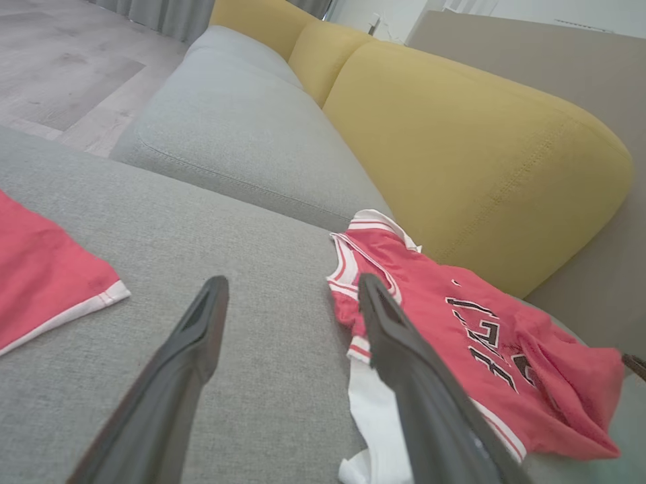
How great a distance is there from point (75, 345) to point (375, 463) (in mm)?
179

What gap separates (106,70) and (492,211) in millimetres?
1901

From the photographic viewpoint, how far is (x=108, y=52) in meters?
1.809

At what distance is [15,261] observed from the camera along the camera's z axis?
0.545 feet

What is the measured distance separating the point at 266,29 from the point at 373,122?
1.876 meters

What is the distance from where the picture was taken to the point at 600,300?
69.9cm

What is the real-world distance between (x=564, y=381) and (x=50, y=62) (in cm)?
201.5

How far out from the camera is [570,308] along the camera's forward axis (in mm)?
741

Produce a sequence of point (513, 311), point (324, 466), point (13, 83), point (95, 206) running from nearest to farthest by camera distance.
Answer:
1. point (324, 466)
2. point (95, 206)
3. point (513, 311)
4. point (13, 83)

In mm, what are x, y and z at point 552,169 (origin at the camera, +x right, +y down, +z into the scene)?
(389, -124, 591)

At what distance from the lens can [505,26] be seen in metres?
1.156

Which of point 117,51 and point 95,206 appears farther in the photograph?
point 117,51

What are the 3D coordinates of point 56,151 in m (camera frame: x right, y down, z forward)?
(-0.277, -0.095, 0.314)

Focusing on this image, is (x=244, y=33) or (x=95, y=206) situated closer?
(x=95, y=206)

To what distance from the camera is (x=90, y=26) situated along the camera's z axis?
2089 millimetres

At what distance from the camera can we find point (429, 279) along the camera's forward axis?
41.1cm

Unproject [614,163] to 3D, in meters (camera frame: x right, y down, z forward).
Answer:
(0.518, -0.141, 0.619)

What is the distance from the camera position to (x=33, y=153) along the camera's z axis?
288 mm

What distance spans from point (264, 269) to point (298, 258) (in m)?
0.053

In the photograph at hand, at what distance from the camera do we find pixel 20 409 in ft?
0.422

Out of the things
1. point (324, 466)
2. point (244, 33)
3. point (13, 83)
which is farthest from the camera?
point (244, 33)

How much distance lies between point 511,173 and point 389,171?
1.100 ft

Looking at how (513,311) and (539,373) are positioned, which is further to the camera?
(513,311)
